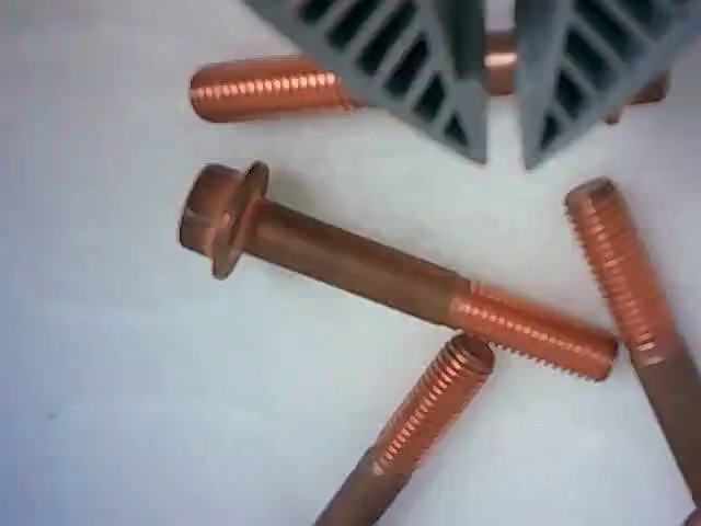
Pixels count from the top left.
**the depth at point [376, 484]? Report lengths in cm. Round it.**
About 16 cm

